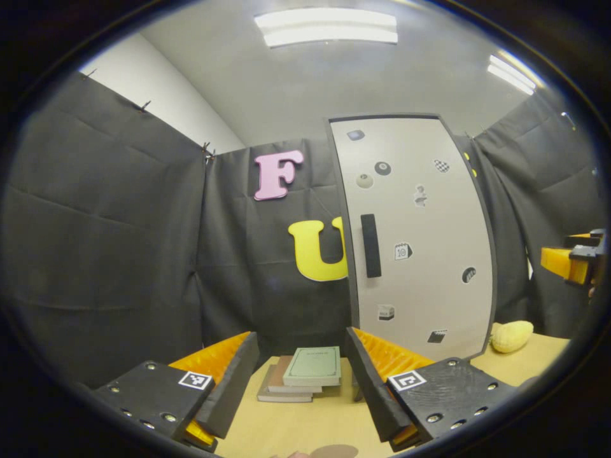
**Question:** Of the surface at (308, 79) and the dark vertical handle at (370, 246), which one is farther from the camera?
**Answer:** The surface at (308, 79).

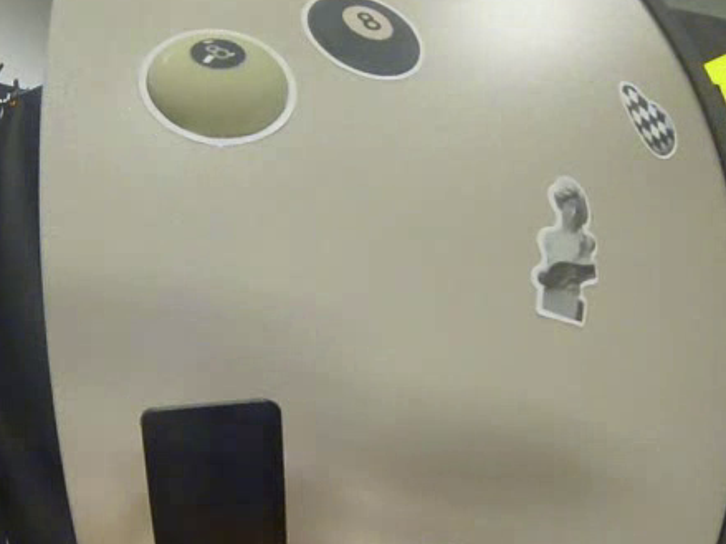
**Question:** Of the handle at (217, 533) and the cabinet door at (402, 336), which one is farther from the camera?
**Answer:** The cabinet door.

